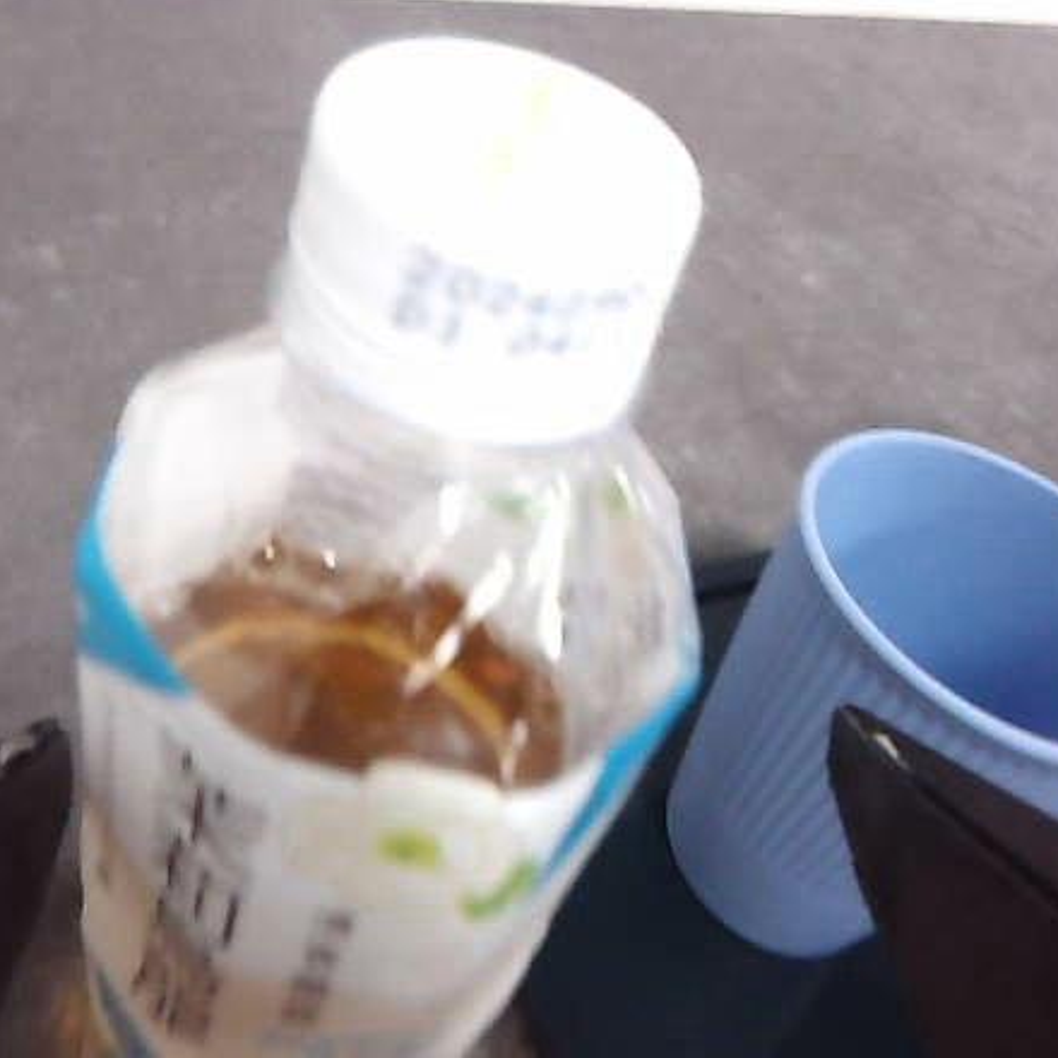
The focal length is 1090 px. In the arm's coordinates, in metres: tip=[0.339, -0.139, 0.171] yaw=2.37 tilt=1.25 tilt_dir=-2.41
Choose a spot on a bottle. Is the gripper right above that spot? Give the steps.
Bottle: pixel (390, 698)
Spot straight below the gripper: (462, 744)
Error right in the image ≈ -0.011 m
Error up in the image ≈ -0.018 m, ignoring height (the point only appears above the landing spot because of the viewpoint)
Image right, in the arm's axes = (cos(yaw), sin(yaw)) = (cos(2.37), sin(2.37)) = (-0.717, 0.697)
Image up, in the arm's axes = (-sin(yaw), cos(yaw)) = (-0.697, -0.717)
Move = error right × image right + error up × image up = -0.011 × (-0.717, 0.697) + (-0.018) × (-0.697, -0.717) = (0.020, 0.005) m
New position = tip + move = (0.339, -0.139) + (0.020, 0.005) = (0.359, -0.134) m
Length of the move = √(0.020² + 0.005²) = 0.021 m
Lined up (within 0.02 m)? 0.021 ≥ 0.02, so no
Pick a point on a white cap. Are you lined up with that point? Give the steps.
White cap: pixel (496, 229)
Spot straight below the gripper: (462, 744)
Error right in the image ≈ -0.010 m, ignoring height (the point only appears right of the landing spot because of the viewpoint)
Error up in the image ≈ -0.008 m, ignoring height (the point only appears above the landing spot because of the viewpoint)
Image right, in the arm's axes = (cos(yaw), sin(yaw)) = (cos(2.37), sin(2.37)) = (-0.717, 0.697)
Image up, in the arm's axes = (-sin(yaw), cos(yaw)) = (-0.697, -0.717)
Move = error right × image right + error up × image up = -0.010 × (-0.717, 0.697) + (-0.008) × (-0.697, -0.717) = (0.013, -0.001) m
New position = tip + move = (0.339, -0.139) + (0.013, -0.001) = (0.352, -0.140) m
Length of the move = √(0.013² + (-0.001)²) = 0.013 m
Lined up (within 0.02 m)? 0.013 < 0.02, so yes
